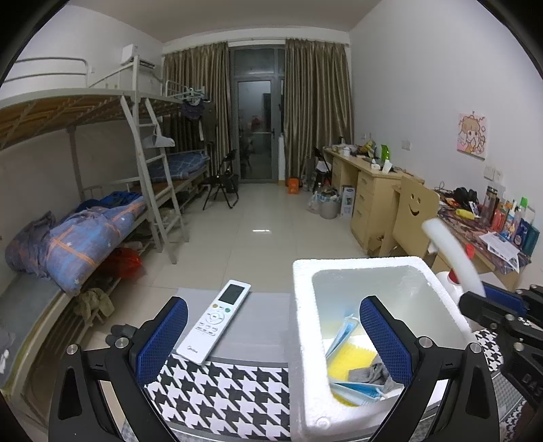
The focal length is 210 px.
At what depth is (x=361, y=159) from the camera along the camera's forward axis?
2199 mm

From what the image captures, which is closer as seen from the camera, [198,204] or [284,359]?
[284,359]

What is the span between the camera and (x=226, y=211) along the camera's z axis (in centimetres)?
267.3

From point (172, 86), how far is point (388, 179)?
3.642m

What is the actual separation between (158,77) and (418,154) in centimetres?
410.8

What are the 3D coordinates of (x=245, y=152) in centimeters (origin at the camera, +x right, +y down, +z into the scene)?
(-48.9, -152.0, 353.3)

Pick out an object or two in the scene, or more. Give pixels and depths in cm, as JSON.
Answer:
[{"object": "blue face mask", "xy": [341, 336], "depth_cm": 24.3}, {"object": "grey cloth", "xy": [371, 372], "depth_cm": 19.6}, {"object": "houndstooth cloth", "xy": [217, 387], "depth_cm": 23.0}, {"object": "yellow sponge", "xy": [350, 360], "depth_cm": 24.0}, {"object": "white remote control", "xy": [217, 319], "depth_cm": 32.0}, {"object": "white foam box", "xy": [301, 326], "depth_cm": 15.3}]

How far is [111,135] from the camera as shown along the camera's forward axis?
1833 mm

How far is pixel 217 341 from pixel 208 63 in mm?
3933

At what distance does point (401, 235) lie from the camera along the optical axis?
44.11 inches

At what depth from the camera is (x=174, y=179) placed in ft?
8.322

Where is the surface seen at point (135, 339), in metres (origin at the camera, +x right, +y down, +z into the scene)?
(-0.056, 0.042, 0.064)

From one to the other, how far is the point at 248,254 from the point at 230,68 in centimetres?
319.9

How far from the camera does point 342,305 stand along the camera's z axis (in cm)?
23.7

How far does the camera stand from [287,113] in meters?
3.027

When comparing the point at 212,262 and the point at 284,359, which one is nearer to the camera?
the point at 284,359

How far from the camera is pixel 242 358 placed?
27.7 centimetres

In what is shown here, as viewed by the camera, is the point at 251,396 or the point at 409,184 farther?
the point at 409,184
